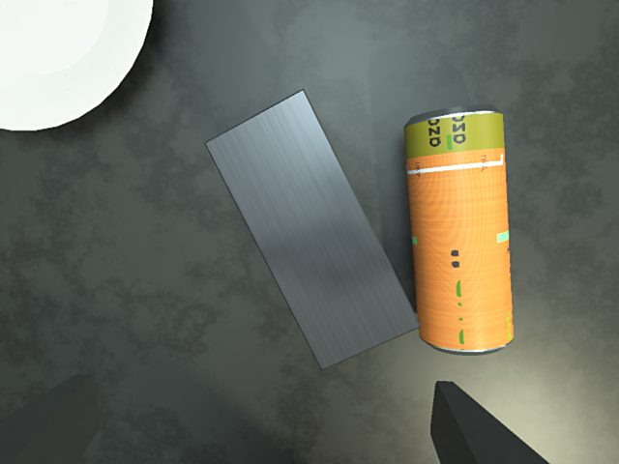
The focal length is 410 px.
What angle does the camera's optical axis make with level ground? 81 degrees
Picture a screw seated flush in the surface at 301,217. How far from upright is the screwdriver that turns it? 0 degrees
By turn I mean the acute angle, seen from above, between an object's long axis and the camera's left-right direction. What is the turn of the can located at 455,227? 84 degrees
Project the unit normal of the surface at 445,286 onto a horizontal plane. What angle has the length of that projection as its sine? 32 degrees
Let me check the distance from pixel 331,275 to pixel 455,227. 7.5 cm
